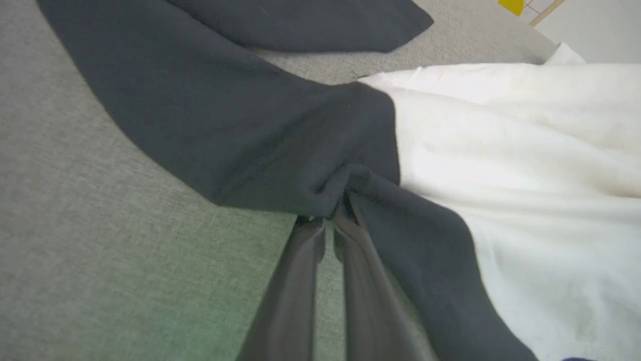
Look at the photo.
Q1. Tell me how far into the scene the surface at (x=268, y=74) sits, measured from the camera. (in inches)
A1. I'd say 5.1 inches.

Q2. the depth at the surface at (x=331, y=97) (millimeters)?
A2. It's about 128 millimeters away.

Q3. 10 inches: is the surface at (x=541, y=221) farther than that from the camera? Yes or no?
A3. no

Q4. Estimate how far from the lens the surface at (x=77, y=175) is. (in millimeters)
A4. About 107 millimeters from the camera.

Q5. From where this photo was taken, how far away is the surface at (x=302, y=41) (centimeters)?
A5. That's 15.3 centimeters.

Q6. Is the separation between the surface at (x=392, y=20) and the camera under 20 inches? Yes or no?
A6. yes

